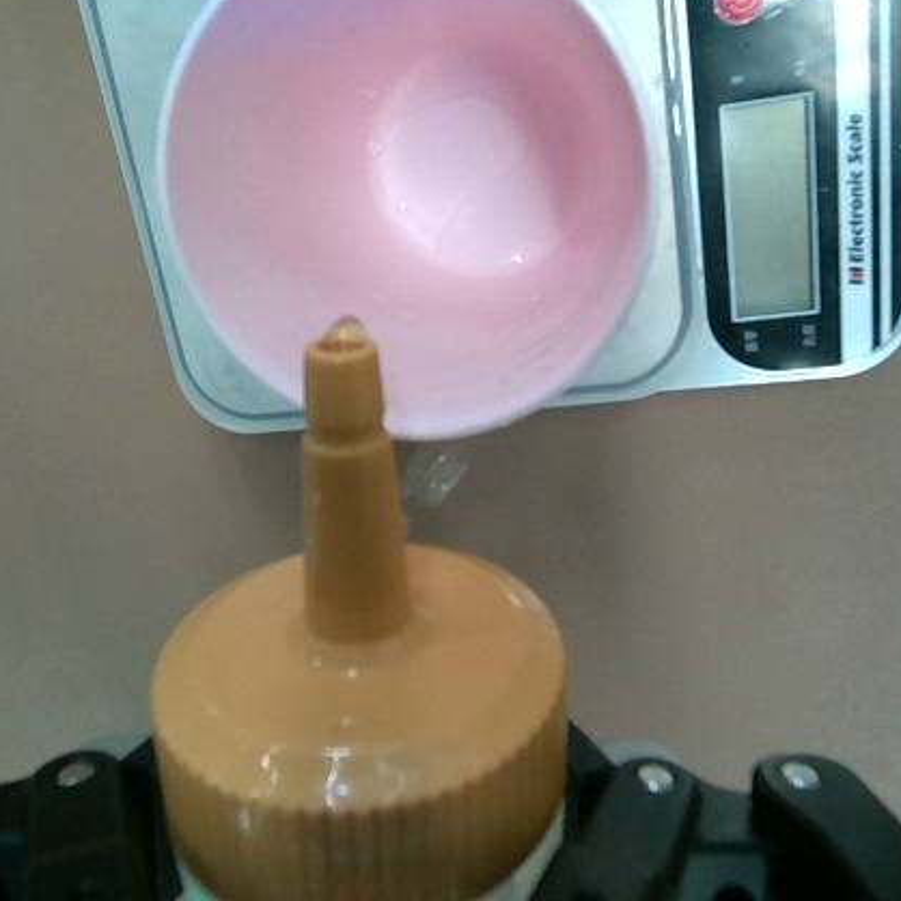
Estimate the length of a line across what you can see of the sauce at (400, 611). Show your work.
Real size ≈ 5.0 cm
Edges: (192, 611), (548, 611)
Size in pixels = 548 - 192 = 356 px
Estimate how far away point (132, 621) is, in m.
0.32
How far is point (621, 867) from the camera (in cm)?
8.8
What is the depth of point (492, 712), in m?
0.10
